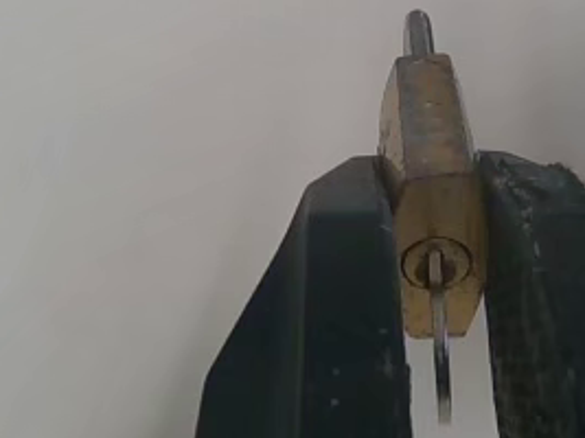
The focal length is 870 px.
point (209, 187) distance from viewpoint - 25.6 cm
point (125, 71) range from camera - 28.6 cm
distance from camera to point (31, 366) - 21.3 cm
